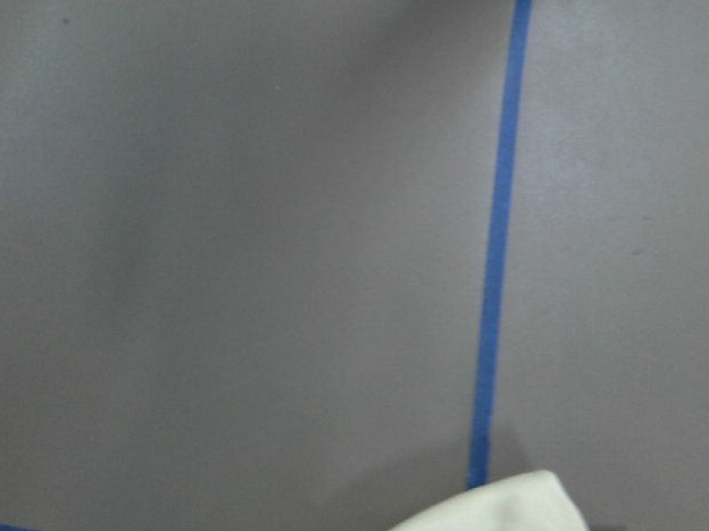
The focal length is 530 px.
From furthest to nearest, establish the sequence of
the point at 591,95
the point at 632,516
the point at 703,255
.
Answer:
the point at 591,95
the point at 703,255
the point at 632,516

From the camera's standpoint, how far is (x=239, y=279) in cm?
28.4

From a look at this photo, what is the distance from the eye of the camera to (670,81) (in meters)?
0.307

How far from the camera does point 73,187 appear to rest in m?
0.299

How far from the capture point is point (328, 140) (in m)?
0.303

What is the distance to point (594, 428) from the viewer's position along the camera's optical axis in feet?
0.853

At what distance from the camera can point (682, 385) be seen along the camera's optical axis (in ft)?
0.867

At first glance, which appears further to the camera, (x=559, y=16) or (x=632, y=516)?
(x=559, y=16)

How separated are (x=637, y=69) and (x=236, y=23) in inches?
9.60

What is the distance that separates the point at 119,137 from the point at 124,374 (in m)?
0.137

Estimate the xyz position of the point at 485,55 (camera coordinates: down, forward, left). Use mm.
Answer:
(-127, 314, -79)

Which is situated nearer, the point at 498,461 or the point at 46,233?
the point at 498,461

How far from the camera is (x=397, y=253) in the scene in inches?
11.23

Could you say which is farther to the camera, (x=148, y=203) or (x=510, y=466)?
(x=148, y=203)

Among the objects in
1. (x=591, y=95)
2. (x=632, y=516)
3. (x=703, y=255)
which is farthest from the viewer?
(x=591, y=95)

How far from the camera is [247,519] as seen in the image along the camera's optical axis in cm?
25.3

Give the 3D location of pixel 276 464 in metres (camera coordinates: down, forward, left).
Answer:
(0.098, 0.259, 0.038)

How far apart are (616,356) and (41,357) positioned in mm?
298

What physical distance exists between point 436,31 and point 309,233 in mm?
149

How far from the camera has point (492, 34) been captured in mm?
318

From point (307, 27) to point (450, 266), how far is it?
172 mm

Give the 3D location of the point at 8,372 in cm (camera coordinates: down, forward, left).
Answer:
(5.6, 27.3, 18.0)

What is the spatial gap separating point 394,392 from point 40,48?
298mm
